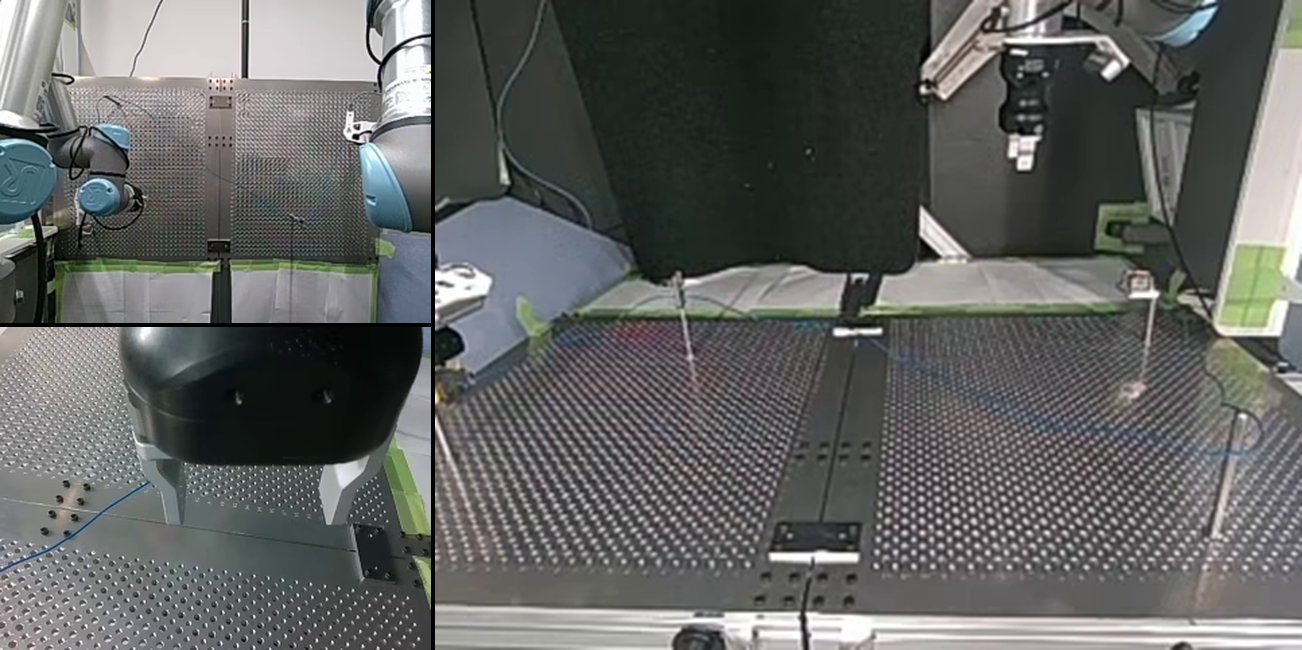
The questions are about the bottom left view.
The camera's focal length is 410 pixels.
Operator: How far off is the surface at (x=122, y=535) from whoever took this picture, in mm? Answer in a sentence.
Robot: The surface at (x=122, y=535) lies at roughly 572 millimetres from the camera.
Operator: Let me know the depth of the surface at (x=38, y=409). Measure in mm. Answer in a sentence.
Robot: The distance from the camera to the surface at (x=38, y=409) is 728 millimetres.
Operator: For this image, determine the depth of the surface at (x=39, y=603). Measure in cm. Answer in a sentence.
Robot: The surface at (x=39, y=603) appears at a camera distance of 49.1 centimetres.
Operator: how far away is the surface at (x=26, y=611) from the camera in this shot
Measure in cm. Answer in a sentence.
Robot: From the viewpoint of this photo, the surface at (x=26, y=611) is 48.4 centimetres away.
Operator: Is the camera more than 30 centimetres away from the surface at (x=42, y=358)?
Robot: Yes
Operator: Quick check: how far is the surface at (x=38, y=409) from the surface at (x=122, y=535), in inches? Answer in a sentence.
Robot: distance from the surface at (x=38, y=409) to the surface at (x=122, y=535) is roughly 12.3 inches
